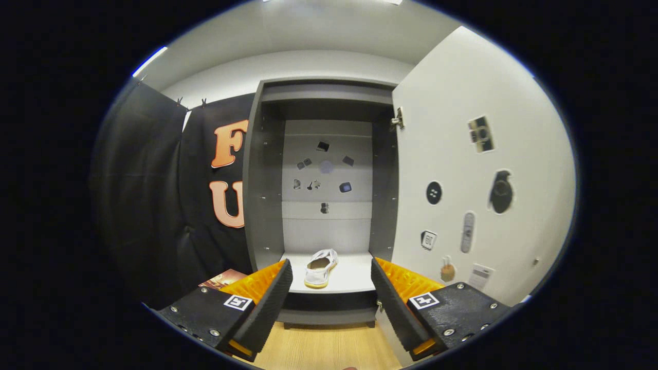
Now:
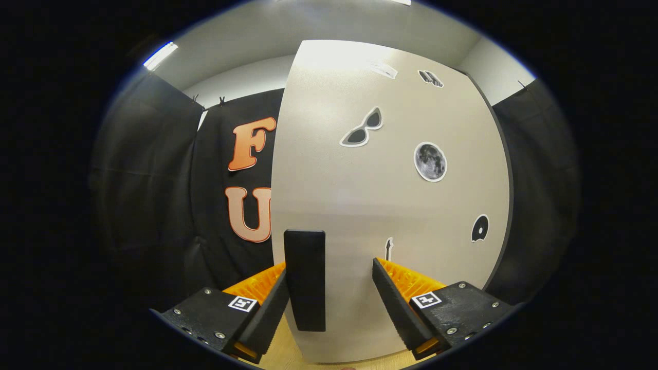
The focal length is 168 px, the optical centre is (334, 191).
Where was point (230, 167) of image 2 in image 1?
[213, 164]
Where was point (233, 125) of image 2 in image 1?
[214, 126]
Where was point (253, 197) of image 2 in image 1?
[233, 189]
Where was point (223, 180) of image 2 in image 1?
[207, 175]
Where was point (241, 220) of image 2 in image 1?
[224, 209]
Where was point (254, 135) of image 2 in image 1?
[232, 136]
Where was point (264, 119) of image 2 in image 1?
[241, 122]
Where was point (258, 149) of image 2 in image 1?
[236, 148]
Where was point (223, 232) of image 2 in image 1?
[208, 220]
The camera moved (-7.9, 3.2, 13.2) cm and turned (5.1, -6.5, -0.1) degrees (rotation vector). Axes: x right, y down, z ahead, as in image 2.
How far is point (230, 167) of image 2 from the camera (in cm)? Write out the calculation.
Match in image 1: (213, 164)
Lens distortion: too large to triangulate
Estimated depth ≈ 75.2 cm
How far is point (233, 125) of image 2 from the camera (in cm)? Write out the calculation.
Match in image 1: (214, 126)
Lens distortion: too large to triangulate
Estimated depth ≈ 77.6 cm
